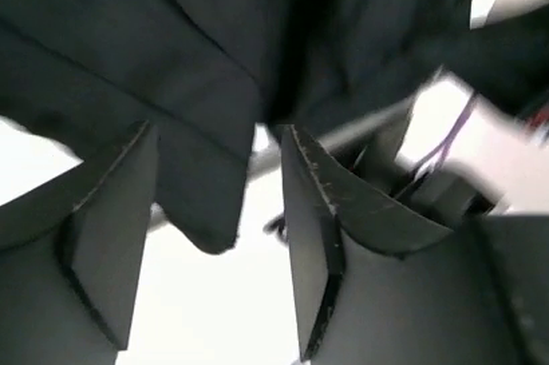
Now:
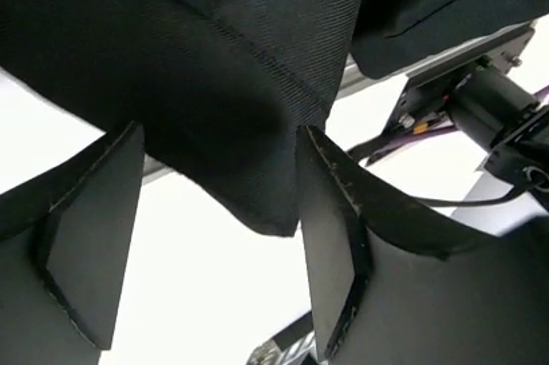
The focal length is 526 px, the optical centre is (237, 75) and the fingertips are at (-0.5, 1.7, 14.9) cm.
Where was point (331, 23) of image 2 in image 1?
[245, 116]
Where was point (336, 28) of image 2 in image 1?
[248, 119]
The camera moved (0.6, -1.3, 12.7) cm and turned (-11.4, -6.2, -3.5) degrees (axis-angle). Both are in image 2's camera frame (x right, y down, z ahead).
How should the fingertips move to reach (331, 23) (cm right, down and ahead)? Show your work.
In image 1: (245, 116)
Lens distortion: small
Without the rotation = (245, 116) rotated by (11.4, 6.2, 3.5) degrees = (303, 13)
Shift in x = 303 - 331 = -28 px
Pixels from centre = 303 - 237 = 66 px
Depth = (focal length × move right - pixels from centre × move ahead) / shift = (526 × 0.6 - 66 × 12.7) / (-28) = (315.6 - 838.2) / (-28) = -522.6 / (-28) = 18.7 cm
Right of the camera = (x - centre x) × depth / focal length = (331 - 237) × 18.7 / 526 = 3.3 cm
Down from the camera = (y - centre y) × depth / focal length = (23 - 75) × 18.7 / 526 = -1.8 cm
From the fingertips = (right, down, depth) - fingertips = (3.3, -1.8, 18.7) - (-0.5, 1.7, 14.9) = (3.8, -3.5, 3.8) cm
Is that point where the fingertips would close? no
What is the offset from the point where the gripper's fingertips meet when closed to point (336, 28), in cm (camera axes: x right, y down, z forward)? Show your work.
In image 1: (248, 119)
Lens distortion: too large to triangulate
Estimated depth ≈ 19.3 cm
Right of the camera = (x - centre x) × depth / focal length = (336 - 237) × 19.3 / 526 = 3.6 cm
Down from the camera = (y - centre y) × depth / focal length = (28 - 75) × 19.3 / 526 = -1.7 cm
From the fingertips = (right, down, depth) - fingertips = (3.6, -1.7, 19.3) - (-0.5, 1.7, 14.9) = (4.1, -3.4, 4.4) cm
Is that point where the fingertips would close? no
